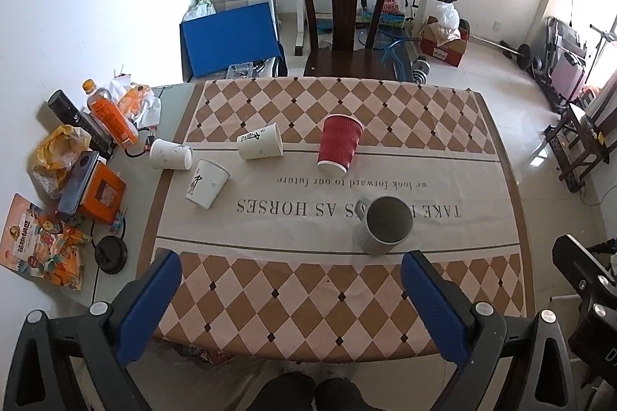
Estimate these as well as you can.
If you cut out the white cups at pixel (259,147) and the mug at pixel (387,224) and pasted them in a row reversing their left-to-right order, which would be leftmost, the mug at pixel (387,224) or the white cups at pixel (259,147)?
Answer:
the mug
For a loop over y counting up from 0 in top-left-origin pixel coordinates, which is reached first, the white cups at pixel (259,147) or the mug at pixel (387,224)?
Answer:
the white cups
